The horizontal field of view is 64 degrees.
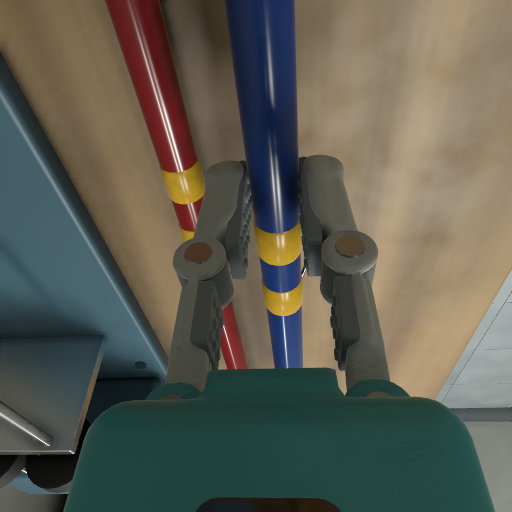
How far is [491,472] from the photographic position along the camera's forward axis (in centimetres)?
221.4

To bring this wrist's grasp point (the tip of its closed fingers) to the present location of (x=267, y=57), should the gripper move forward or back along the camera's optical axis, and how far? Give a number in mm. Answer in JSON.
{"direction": "back", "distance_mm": 31}

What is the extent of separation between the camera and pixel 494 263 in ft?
0.703

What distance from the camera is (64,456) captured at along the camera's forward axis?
0.726 ft

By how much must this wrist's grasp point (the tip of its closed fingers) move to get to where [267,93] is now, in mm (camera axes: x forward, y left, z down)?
(-25, 3, -22)

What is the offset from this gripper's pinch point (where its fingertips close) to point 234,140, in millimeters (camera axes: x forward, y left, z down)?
(42, 14, -30)

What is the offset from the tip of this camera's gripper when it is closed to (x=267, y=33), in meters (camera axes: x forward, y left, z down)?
(-0.034, 0.003, -0.031)

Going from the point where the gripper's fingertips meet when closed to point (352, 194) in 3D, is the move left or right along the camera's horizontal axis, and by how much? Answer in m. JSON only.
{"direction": "right", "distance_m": 0.037}

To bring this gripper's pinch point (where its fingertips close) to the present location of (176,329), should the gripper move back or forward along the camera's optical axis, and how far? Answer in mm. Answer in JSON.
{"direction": "back", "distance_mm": 31}

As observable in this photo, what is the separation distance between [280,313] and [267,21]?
0.107 m

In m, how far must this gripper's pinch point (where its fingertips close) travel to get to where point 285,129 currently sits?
0.023

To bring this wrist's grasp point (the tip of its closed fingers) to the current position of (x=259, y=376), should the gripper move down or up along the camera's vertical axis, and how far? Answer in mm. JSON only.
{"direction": "down", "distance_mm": 35}

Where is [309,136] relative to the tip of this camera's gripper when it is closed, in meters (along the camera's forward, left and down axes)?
(0.040, -0.015, -0.031)

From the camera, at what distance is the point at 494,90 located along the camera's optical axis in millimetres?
144

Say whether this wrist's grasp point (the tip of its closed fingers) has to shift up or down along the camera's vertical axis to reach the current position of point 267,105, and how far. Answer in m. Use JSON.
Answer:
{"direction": "up", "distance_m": 0.020}

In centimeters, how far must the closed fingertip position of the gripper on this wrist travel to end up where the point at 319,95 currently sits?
5.3

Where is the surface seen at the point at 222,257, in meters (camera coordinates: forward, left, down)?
(0.096, 0.008, 0.000)

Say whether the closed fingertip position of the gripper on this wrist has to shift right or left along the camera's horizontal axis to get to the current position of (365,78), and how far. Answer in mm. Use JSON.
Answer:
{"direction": "right", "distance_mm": 33}
